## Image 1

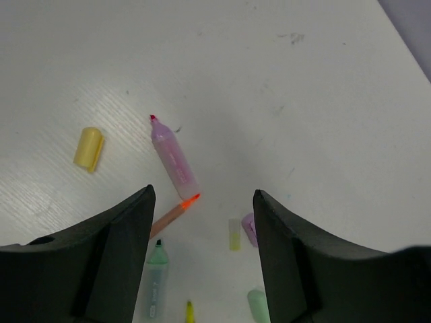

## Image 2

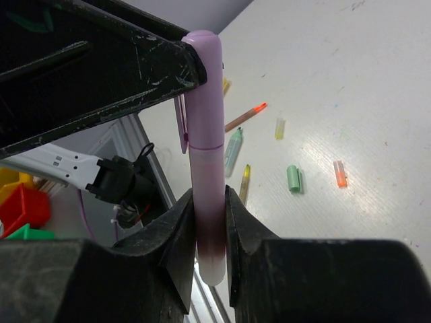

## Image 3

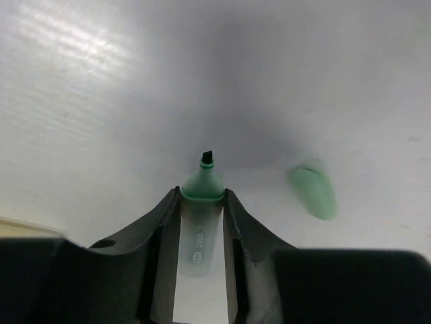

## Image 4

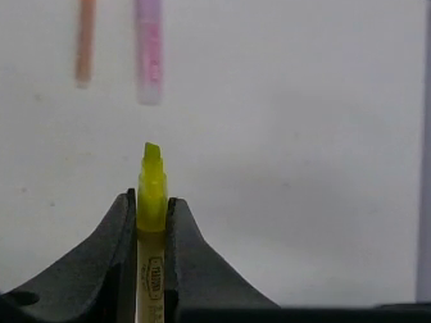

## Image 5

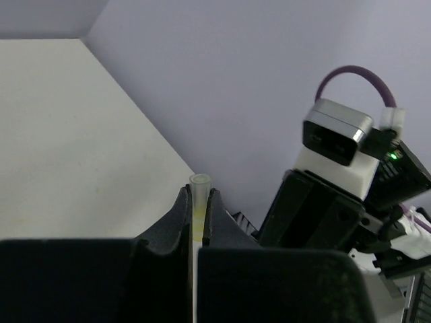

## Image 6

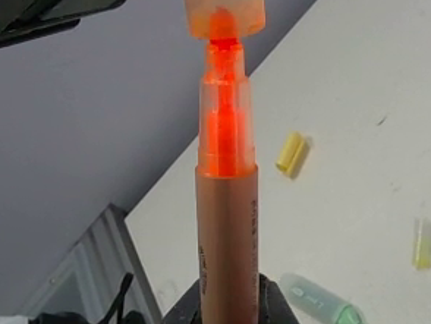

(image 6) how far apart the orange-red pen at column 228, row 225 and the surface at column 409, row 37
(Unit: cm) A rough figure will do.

53 cm

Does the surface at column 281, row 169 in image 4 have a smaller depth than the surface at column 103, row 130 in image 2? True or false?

true

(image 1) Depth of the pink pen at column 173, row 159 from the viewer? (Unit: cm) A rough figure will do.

31 cm

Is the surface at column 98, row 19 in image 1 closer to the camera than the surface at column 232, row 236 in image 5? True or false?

false

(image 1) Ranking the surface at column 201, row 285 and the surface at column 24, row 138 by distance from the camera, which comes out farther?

the surface at column 201, row 285

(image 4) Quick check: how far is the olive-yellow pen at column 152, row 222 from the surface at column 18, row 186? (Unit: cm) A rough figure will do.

28 cm

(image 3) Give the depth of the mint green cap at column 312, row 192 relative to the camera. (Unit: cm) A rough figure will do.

18 cm

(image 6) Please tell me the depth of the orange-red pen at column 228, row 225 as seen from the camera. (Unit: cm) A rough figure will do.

10 cm

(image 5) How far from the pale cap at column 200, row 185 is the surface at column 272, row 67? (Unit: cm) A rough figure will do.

60 cm

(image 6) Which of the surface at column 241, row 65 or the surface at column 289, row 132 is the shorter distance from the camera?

the surface at column 241, row 65

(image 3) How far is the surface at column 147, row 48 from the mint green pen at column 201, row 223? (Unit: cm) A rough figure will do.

10 cm

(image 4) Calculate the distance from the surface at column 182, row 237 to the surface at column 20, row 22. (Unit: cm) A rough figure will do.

34 cm

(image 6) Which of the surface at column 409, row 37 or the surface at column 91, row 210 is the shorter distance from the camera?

the surface at column 409, row 37

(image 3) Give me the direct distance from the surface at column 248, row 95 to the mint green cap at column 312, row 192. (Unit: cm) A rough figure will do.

8 cm

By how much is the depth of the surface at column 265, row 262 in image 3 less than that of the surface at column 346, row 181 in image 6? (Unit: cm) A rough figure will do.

49 cm

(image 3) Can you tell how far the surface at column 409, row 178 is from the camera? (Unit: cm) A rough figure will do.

21 cm

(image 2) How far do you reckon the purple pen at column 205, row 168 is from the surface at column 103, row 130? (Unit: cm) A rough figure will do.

77 cm

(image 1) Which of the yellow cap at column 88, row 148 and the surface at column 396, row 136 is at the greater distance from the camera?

the surface at column 396, row 136

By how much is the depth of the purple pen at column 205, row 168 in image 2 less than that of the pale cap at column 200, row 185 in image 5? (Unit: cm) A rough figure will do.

3 cm

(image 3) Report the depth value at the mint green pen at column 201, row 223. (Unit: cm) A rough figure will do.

15 cm

